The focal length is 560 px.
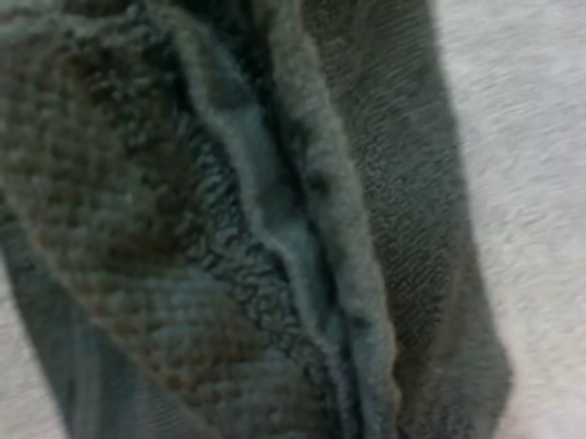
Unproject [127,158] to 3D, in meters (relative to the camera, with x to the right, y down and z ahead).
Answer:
(-0.035, -0.014, 0.110)

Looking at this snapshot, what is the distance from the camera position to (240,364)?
0.364 ft

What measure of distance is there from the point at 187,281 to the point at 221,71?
0.142 feet

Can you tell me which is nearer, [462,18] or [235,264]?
[235,264]

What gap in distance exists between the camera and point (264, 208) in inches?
4.57

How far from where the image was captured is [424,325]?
5.46 inches

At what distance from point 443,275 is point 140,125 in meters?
0.08

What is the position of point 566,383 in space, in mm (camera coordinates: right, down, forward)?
(74, 43, 158)

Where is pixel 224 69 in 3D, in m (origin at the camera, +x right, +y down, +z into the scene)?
(-0.016, -0.033, 0.115)

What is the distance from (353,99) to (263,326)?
56 millimetres

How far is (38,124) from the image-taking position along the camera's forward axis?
0.338 ft

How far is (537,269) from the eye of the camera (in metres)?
0.15

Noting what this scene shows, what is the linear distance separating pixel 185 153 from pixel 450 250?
0.221 feet

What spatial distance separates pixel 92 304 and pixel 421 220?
0.248 feet

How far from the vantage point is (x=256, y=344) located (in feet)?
0.37

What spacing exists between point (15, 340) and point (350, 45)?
0.10m

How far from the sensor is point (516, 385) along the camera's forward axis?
0.501 feet

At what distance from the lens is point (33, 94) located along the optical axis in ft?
0.34

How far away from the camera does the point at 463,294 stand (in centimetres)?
14.2

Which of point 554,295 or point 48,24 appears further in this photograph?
point 554,295
